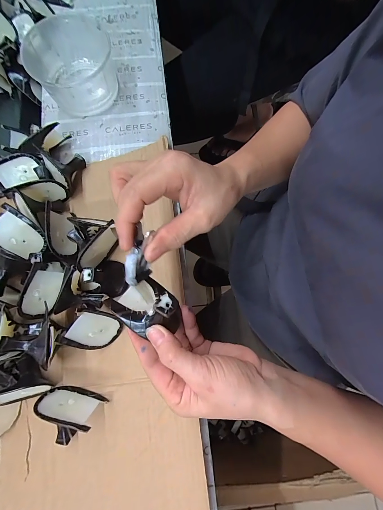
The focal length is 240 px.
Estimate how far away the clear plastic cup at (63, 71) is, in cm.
35.3
